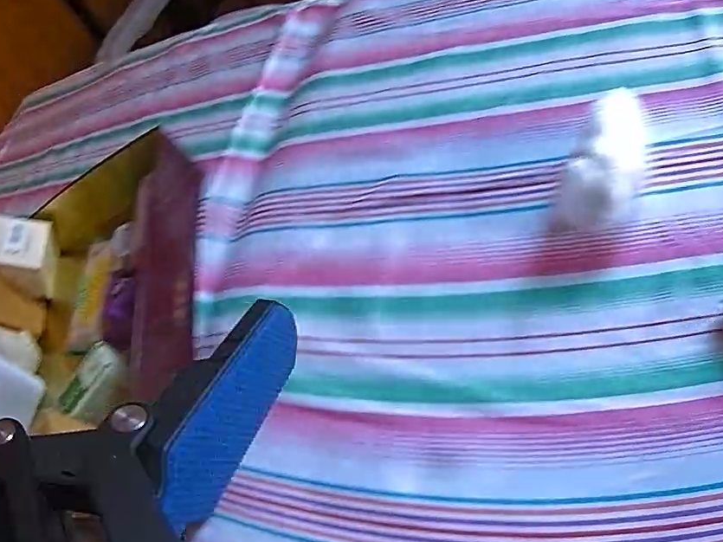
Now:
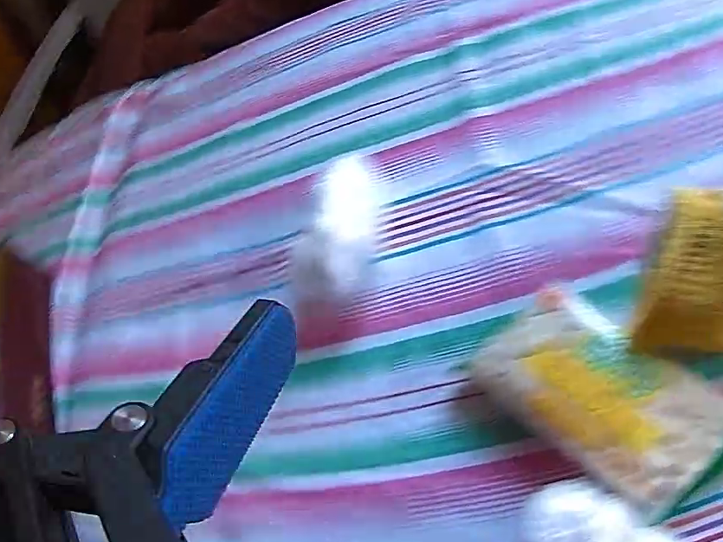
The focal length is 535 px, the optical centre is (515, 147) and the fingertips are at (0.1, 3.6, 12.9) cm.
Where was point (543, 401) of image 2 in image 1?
out of view
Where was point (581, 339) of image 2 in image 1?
out of view
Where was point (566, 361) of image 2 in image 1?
out of view
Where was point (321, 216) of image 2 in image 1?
[599, 143]
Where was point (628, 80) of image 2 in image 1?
out of view
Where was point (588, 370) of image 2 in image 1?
out of view
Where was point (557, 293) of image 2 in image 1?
out of view
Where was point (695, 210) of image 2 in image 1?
out of view
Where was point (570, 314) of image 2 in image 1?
out of view
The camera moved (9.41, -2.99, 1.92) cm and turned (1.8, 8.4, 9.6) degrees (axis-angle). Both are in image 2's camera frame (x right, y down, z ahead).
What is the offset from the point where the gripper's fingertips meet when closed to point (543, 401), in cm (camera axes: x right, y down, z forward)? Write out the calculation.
Match in image 1: out of view, so can't triangulate
Estimated depth: about 17.5 cm
Right of the camera: about 1.0 cm
Down from the camera: about 9.0 cm
From the fingertips = (right, down, depth) - fingertips = (1.0, 9.0, 17.5) - (0.1, 3.6, 12.9) = (0.9, 5.4, 4.6) cm
Between the fingers? no
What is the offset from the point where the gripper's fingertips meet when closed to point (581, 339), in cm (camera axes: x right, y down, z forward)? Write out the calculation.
Match in image 1: out of view, so can't triangulate
Estimated depth: about 18.9 cm
Right of the camera: about 2.5 cm
Down from the camera: about 7.1 cm
From the fingertips = (right, down, depth) - fingertips = (2.5, 7.1, 18.9) - (0.1, 3.6, 12.9) = (2.4, 3.5, 6.0) cm
Between the fingers? no
